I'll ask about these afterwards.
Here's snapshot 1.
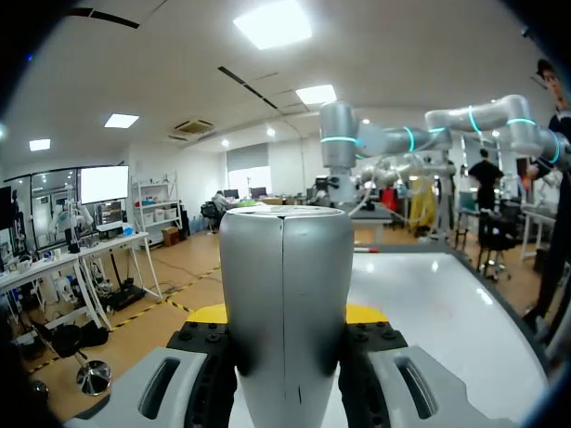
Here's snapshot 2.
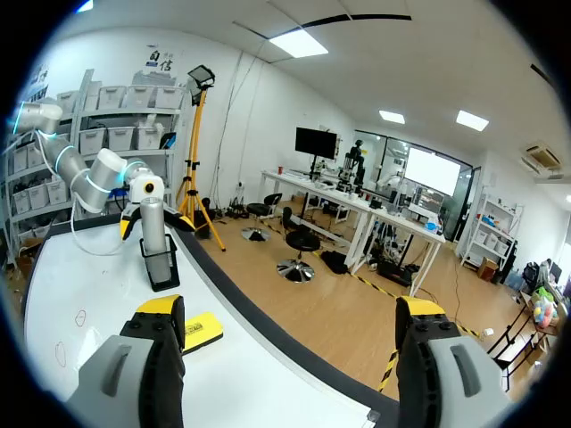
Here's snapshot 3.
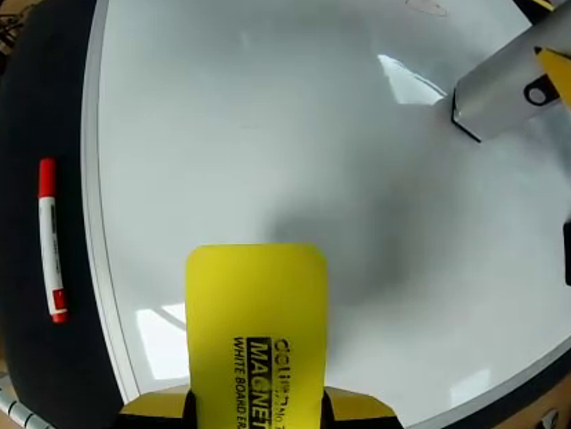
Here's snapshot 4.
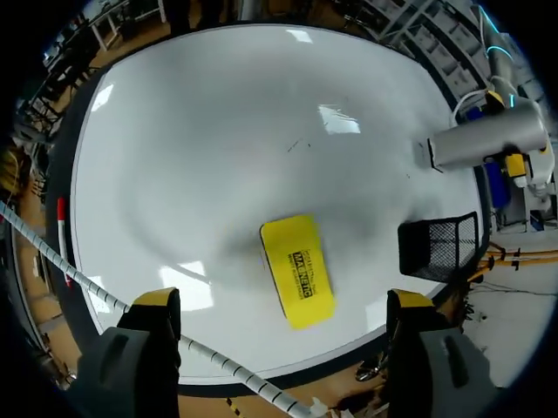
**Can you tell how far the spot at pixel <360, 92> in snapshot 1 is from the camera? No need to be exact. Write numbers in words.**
two hundred sixty-nine centimetres

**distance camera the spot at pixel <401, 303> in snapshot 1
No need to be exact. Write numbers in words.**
thirty-three centimetres

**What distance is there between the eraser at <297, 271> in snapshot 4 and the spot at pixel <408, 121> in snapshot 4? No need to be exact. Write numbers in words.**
thirty-one centimetres

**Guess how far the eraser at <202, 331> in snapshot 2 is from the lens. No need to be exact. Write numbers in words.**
twenty-five centimetres

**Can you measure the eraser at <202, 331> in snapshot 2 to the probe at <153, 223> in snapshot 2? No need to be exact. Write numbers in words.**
twenty-two centimetres

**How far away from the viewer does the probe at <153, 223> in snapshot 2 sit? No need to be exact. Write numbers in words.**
twenty-nine centimetres

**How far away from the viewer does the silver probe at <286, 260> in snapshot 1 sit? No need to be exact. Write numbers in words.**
six centimetres

